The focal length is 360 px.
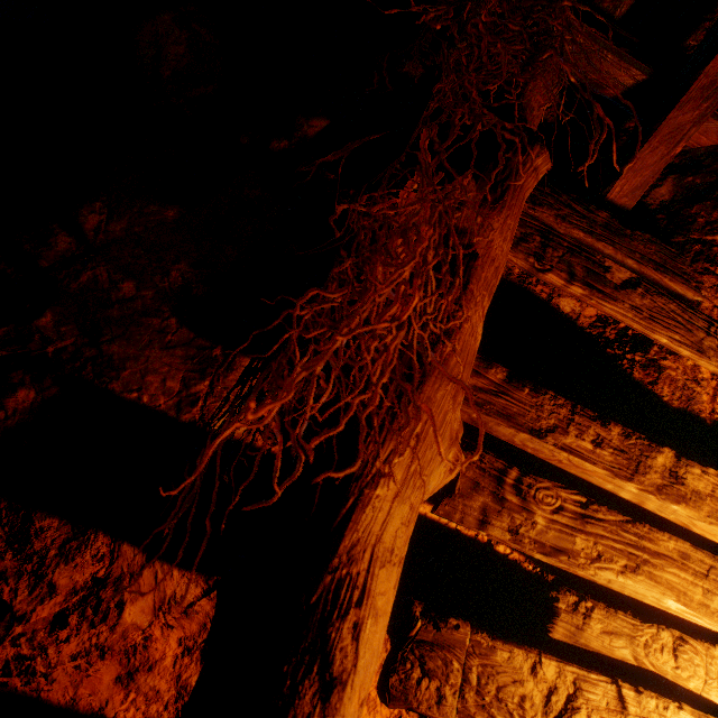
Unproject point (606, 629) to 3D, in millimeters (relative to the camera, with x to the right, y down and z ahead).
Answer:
(787, 862, 1143)

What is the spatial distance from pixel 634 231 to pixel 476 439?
1.21 meters

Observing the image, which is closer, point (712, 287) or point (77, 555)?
point (77, 555)

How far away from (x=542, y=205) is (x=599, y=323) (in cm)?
64

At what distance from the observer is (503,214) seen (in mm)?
1019

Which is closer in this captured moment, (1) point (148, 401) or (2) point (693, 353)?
(1) point (148, 401)

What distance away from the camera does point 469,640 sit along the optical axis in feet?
3.37

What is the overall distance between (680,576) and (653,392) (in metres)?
0.74

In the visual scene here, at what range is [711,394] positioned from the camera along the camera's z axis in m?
1.69

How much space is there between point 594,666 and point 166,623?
1634 millimetres

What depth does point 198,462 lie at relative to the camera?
26.6 inches

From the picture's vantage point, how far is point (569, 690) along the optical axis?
41.7 inches

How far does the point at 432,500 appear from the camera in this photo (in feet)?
5.03

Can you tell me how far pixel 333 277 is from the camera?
2.63ft

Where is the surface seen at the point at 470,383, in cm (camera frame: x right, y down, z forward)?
(38, 8, 124)

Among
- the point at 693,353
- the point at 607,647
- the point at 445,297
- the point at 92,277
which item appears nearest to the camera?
the point at 445,297

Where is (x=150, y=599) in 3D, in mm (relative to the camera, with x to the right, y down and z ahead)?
(-703, 813, 1213)

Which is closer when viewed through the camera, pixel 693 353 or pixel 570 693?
pixel 570 693

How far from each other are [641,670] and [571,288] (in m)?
1.60

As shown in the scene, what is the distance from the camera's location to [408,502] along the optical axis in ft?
2.63

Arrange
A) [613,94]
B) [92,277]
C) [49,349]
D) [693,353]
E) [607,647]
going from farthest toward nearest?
[613,94] → [693,353] → [92,277] → [49,349] → [607,647]

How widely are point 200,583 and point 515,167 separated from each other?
5.52 feet

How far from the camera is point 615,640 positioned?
3.75 ft
